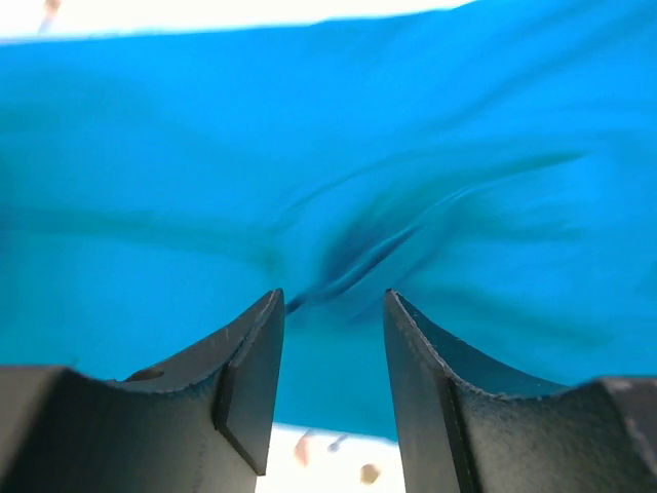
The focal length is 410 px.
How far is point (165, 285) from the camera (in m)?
0.231
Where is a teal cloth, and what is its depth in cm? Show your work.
Pixel: (188, 174)
Edge pixels: (328, 22), (328, 426)
Size in pixels = 426 − 22 = 404 px
Real size ≈ 21.5 cm
Distance = focal length × real size / size in pixels = 410 × 21.5 / 404 = 21.8 cm
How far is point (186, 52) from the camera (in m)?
0.218
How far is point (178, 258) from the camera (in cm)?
22.8
